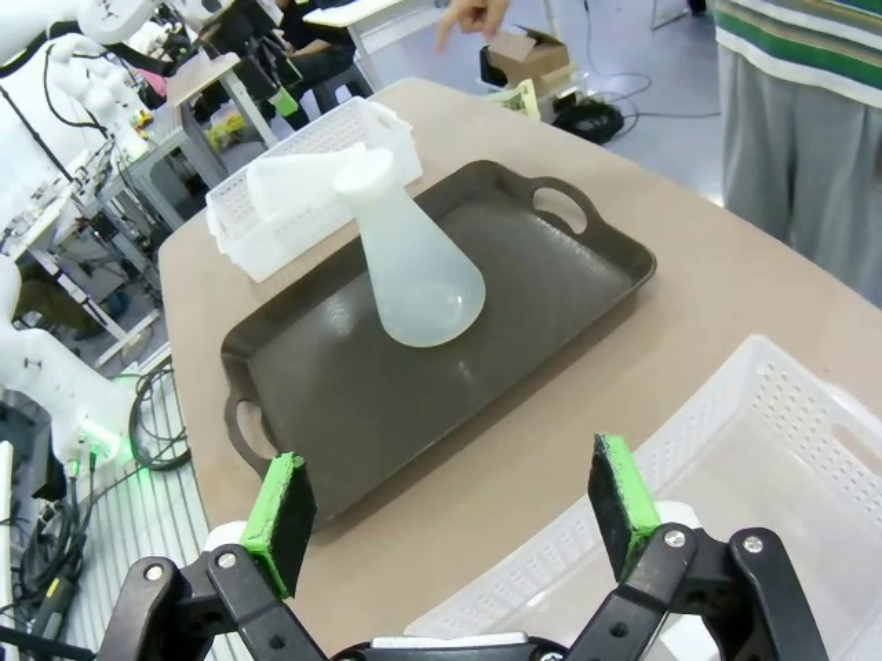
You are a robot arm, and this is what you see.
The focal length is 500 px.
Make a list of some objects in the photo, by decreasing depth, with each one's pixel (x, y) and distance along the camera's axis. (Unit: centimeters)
- cardboard box: [532, 54]; 189.6 cm
- white plastic basket: [261, 248]; 59.0 cm
- dark brown serving tray: [330, 387]; 47.1 cm
- translucent plastic flask: [426, 292]; 40.6 cm
- white plastic basket: [766, 442]; 30.2 cm

